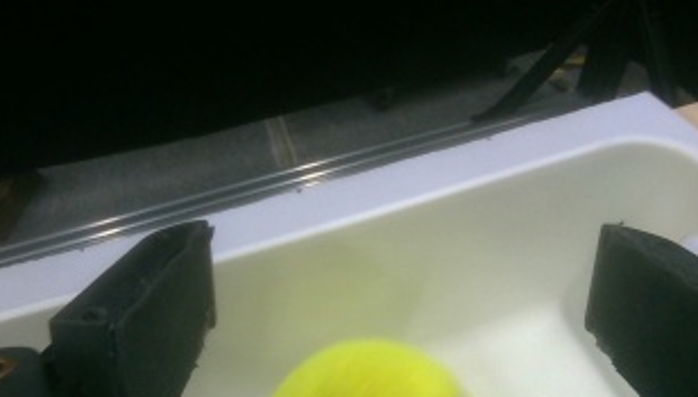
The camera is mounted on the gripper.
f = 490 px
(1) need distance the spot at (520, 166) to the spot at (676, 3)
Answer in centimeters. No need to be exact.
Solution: 124
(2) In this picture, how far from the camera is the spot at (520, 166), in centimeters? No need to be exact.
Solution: 16
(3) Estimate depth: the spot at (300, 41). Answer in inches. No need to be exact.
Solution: 38
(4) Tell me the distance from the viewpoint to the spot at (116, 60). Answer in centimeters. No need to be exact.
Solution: 89
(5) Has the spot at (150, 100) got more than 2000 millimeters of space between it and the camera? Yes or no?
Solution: no
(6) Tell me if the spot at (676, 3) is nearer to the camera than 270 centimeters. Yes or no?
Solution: yes
